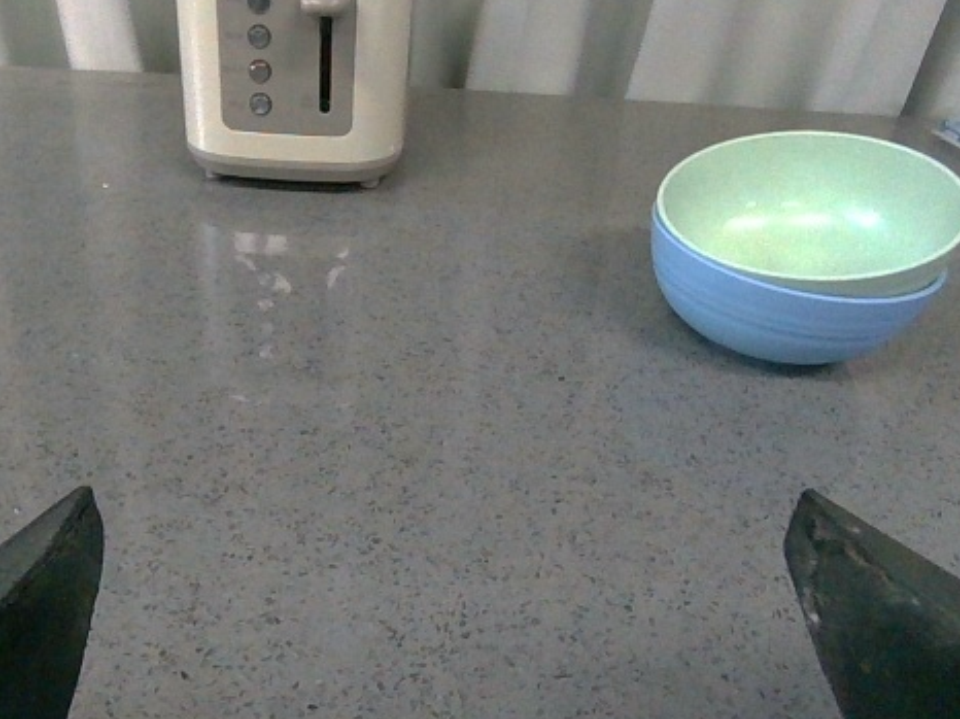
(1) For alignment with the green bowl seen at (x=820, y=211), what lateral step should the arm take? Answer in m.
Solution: Right 0.239 m.
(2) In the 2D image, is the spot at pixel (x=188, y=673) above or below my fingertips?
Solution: Below.
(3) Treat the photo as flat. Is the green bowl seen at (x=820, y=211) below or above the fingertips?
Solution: Above.
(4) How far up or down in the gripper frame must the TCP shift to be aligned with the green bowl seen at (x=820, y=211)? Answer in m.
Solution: Down 0.087 m.
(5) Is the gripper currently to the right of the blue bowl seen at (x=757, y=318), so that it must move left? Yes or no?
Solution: No.
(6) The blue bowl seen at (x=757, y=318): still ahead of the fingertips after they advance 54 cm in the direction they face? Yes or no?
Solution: No.
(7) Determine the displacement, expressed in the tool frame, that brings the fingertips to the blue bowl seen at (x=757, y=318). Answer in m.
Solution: Right 0.172 m, down 0.105 m, forward 0.250 m.
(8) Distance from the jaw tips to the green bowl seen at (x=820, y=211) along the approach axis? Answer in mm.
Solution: 337 mm.
